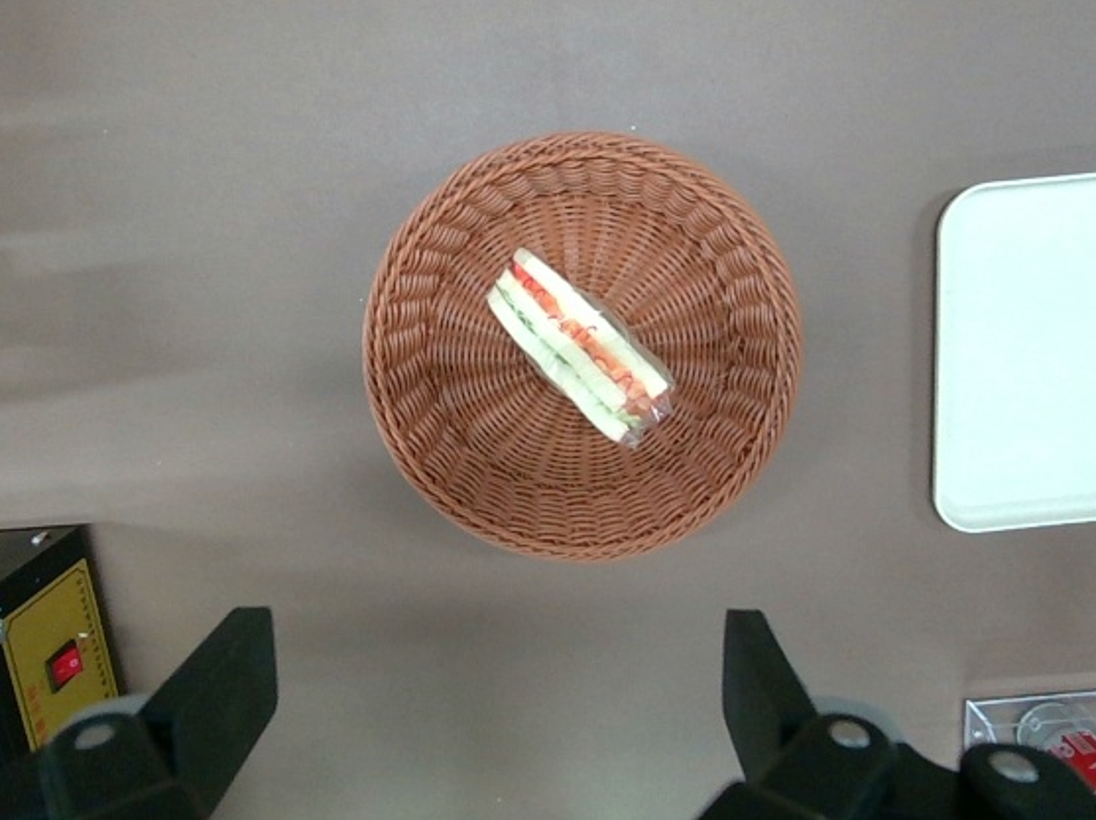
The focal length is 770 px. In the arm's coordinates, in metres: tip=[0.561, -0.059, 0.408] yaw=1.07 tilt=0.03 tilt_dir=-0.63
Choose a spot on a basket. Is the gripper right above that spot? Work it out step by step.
Basket: at (443, 447)
Where the gripper would land: (541, 358)
Error right in the picture ≈ -0.074 m
Error up in the picture ≈ -0.075 m
Picture right, in the arm's axes = (cos(yaw), sin(yaw)) = (cos(1.07), sin(1.07)) = (0.480, 0.877)
Picture up, in the arm's axes = (-sin(yaw), cos(yaw)) = (-0.877, 0.480)
Move = error right · picture right + error up · picture up = -0.074 · (0.480, 0.877) + (-0.075) · (-0.877, 0.480) = (0.030, -0.101) m
New position = tip + move = (0.561, -0.059) + (0.030, -0.101) = (0.591, -0.160) m
Distance to move = √(0.030² + (-0.101)²) = 0.105 m
Lined up (within 0.02 m)? 0.105 ≥ 0.02, so no
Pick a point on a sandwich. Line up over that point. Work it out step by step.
Sandwich: at (581, 343)
Where the gripper would land: (541, 358)
Error right in the picture ≈ 0.025 m
Error up in the picture ≈ 0.011 m
Picture right, in the arm's axes = (cos(yaw), sin(yaw)) = (cos(1.07), sin(1.07)) = (0.480, 0.877)
Picture up, in the arm's axes = (-sin(yaw), cos(yaw)) = (-0.877, 0.480)
Move = error right · picture right + error up · picture up = 0.025 · (0.480, 0.877) + 0.011 · (-0.877, 0.480) = (0.002, 0.027) m
New position = tip + move = (0.561, -0.059) + (0.002, 0.027) = (0.563, -0.032) m
Distance to move = √(0.002² + 0.027²) = 0.027 m
Lined up before moving (within 0.02 m)? 0.027 ≥ 0.02, so no
